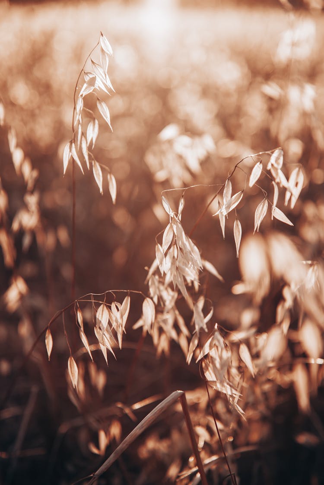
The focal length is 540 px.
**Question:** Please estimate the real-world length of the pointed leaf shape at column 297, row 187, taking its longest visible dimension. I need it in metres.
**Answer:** 0.02m.

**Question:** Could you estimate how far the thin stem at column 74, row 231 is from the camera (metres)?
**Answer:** 0.33m.

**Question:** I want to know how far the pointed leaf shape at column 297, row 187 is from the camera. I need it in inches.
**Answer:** 12in.

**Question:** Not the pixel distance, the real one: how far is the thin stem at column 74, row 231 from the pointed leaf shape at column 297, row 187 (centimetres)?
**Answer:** 13cm.

